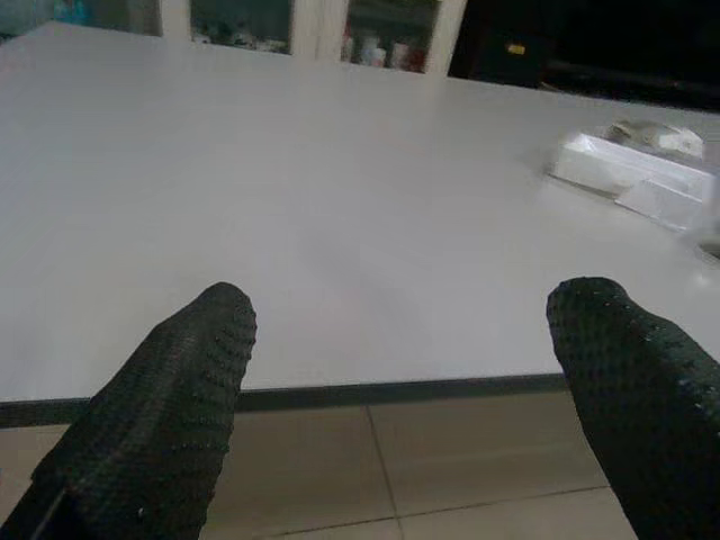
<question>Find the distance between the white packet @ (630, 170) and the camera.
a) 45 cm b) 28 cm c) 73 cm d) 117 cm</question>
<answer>a</answer>
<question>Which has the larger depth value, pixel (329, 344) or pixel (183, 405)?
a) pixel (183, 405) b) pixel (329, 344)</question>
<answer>b</answer>
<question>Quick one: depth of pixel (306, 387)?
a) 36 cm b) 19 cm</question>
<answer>b</answer>
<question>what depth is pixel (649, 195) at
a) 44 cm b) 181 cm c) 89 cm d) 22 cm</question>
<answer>a</answer>
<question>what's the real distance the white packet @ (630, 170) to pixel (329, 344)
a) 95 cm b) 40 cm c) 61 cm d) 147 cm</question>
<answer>b</answer>
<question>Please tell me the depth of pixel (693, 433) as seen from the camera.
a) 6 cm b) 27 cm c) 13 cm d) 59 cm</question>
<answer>a</answer>
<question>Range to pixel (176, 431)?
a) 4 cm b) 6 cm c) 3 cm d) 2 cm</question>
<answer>b</answer>
